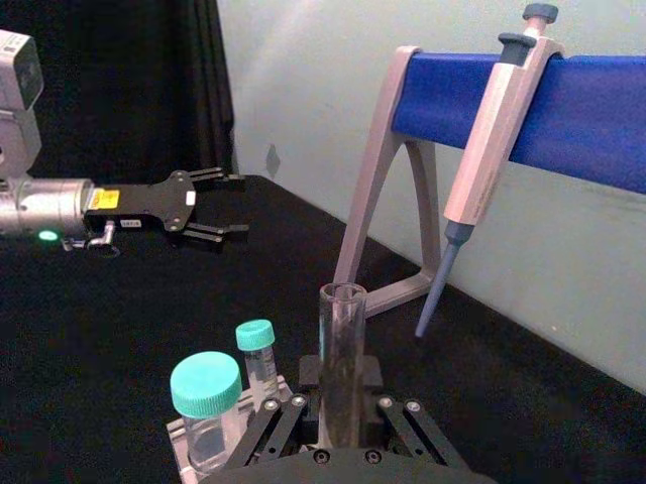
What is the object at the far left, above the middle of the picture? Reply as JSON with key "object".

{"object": "robot arm with a black gripper"}

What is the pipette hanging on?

The pipette is hanging on a stand with a blue bar.

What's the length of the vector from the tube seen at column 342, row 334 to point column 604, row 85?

I'd say 21.1 cm.

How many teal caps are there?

Two teal caps.

